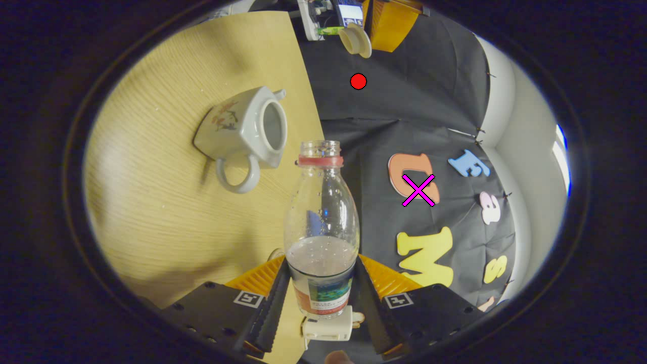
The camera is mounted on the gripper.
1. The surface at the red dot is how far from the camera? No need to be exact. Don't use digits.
six hundred thirty-nine millimetres
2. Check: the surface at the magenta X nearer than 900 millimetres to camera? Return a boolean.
true
